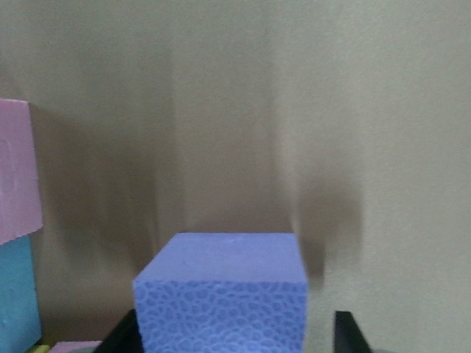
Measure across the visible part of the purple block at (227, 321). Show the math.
Physical size ≈ 5.9 cm
Edges: (139, 321), (304, 321)
Size in the image = 304 - 139 = 165 px
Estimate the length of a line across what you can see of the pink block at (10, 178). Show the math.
Physical size ≈ 6.3 cm
Edges: (10, 100), (10, 240)
Size in the image = 240 - 100 = 140 px
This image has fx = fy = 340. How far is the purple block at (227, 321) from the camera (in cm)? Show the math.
Depth = focal length * physical size / size in the image = 340 * 5.9 / 165 = 12.2 cm
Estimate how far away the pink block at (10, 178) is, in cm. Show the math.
Depth = focal length * physical size / size in the image = 340 * 6.3 / 140 = 15.3 cm
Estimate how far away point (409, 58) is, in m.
0.15
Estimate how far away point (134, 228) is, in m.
0.17
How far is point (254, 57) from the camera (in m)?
0.15
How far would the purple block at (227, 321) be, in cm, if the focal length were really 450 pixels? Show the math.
Depth = focal length * physical size / size in the image = 450 * 5.9 / 165 = 16.1 cm
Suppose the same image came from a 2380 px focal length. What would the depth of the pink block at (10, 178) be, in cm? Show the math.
Depth = focal length * physical size / size in the image = 2380 * 6.3 / 140 = 107.1 cm
